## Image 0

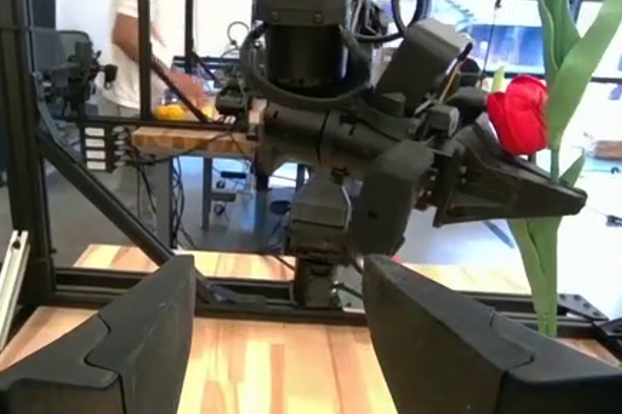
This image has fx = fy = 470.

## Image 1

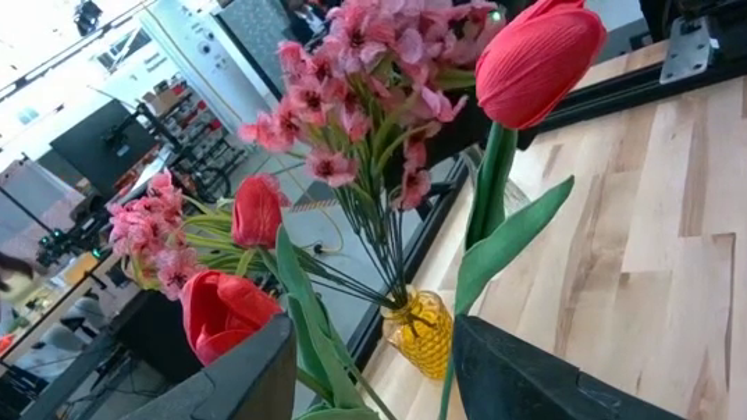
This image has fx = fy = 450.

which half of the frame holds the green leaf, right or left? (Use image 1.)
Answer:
right
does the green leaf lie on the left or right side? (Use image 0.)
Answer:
right
